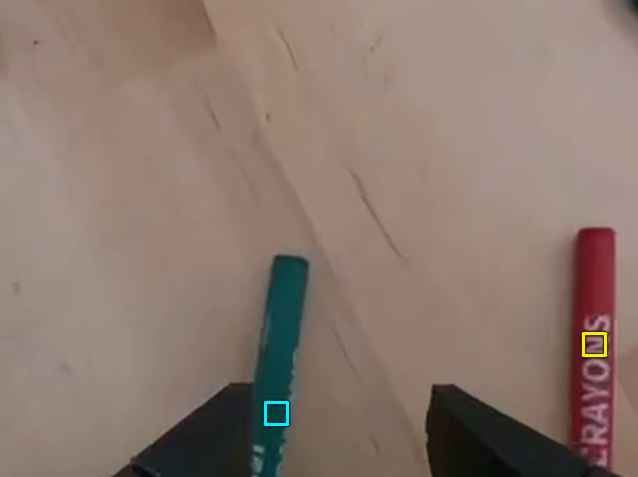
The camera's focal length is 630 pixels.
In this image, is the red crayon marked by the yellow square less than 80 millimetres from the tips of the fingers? Yes.
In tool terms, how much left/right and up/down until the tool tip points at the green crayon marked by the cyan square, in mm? 13 millimetres to the left and 11 millimetres down, then it's aligned.
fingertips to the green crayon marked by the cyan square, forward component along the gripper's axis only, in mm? Something like 15 millimetres.
